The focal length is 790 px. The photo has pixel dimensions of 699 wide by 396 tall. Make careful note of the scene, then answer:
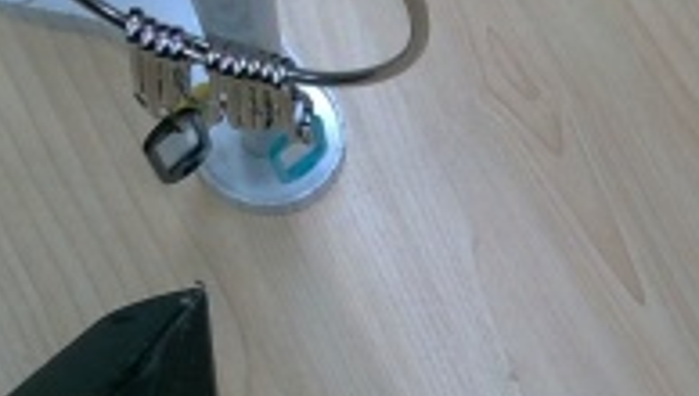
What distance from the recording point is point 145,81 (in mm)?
222

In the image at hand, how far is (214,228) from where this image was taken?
0.31 m

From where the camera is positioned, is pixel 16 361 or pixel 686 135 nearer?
pixel 16 361

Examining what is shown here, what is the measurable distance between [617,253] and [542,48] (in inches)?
3.68

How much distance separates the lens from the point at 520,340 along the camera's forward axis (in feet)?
1.00

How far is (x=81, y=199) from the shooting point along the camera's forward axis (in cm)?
31.3

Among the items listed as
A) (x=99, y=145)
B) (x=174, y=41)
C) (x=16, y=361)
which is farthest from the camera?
(x=99, y=145)

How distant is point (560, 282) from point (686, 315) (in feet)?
0.18

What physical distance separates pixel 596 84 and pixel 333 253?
13.4 cm

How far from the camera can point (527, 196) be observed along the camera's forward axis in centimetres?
31.8

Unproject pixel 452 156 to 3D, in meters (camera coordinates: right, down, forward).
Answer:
(0.043, -0.017, 0.321)

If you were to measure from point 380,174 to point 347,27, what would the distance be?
6.3 centimetres

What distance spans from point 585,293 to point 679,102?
96mm

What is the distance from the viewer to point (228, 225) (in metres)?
0.31

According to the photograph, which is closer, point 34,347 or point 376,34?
point 34,347

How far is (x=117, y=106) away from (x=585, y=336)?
0.20 meters

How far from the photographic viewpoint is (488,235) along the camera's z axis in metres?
0.31

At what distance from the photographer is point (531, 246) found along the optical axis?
313 millimetres

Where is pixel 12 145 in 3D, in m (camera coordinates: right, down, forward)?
(-0.123, -0.018, 0.317)

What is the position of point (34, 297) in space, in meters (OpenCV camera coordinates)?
(-0.113, 0.037, 0.303)

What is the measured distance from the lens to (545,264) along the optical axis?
0.31m

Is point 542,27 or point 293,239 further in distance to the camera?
point 542,27

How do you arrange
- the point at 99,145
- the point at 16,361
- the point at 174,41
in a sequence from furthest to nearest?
the point at 99,145 → the point at 16,361 → the point at 174,41
